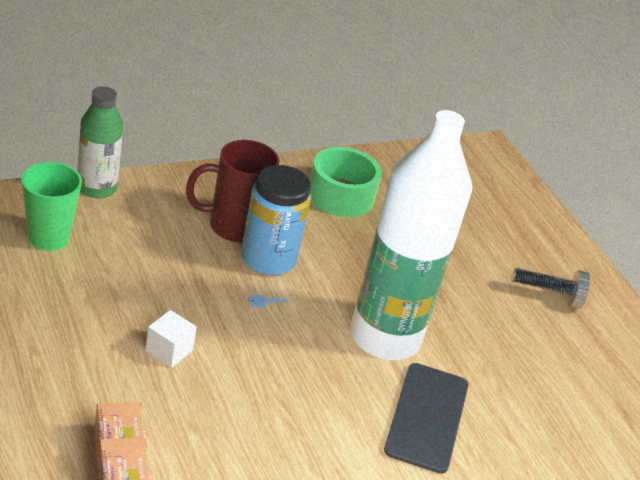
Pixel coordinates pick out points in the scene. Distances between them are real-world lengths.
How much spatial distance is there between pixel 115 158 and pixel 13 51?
5.667 ft

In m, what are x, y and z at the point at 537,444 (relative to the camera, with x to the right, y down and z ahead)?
(0.242, 0.228, 1.344)

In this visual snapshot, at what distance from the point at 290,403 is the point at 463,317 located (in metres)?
0.278

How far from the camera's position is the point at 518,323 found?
1497 millimetres

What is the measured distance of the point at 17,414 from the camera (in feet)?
4.081

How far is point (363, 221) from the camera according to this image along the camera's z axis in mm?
1599

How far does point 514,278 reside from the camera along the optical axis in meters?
1.523

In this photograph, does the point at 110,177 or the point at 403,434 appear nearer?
the point at 403,434

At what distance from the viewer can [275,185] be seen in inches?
55.77

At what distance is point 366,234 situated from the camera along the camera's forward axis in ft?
5.179

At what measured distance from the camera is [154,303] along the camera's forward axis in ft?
4.616

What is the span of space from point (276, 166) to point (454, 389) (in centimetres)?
33.8

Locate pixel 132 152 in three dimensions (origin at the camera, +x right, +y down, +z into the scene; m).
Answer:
(-0.445, -0.208, 2.867)

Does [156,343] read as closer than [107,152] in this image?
Yes

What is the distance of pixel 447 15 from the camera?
12.106ft

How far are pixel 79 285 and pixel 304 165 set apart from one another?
0.402 m

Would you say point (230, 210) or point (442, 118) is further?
point (230, 210)

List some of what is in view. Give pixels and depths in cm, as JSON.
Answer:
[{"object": "bottle", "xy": [413, 243], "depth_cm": 129.5}]
